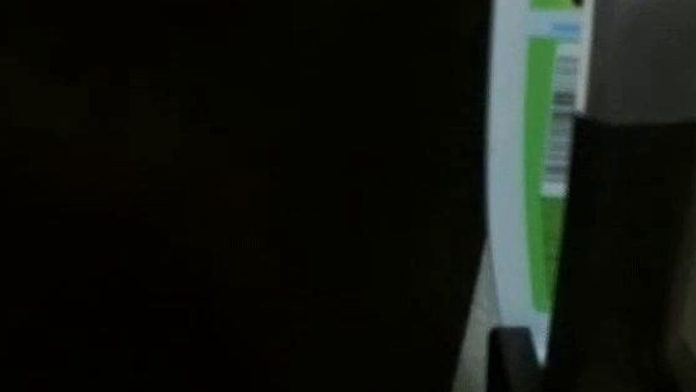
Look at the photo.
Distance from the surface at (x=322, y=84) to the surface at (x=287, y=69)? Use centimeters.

1.1 centimeters

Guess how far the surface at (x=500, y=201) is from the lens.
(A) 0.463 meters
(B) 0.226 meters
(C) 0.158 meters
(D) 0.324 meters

(C) 0.158 meters

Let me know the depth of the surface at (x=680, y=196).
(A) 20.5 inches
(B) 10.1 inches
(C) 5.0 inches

(C) 5.0 inches

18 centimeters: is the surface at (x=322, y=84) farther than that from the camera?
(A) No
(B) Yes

(B) Yes

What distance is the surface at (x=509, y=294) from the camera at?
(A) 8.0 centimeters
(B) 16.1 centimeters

(B) 16.1 centimeters

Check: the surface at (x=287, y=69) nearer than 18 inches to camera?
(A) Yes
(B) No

(A) Yes

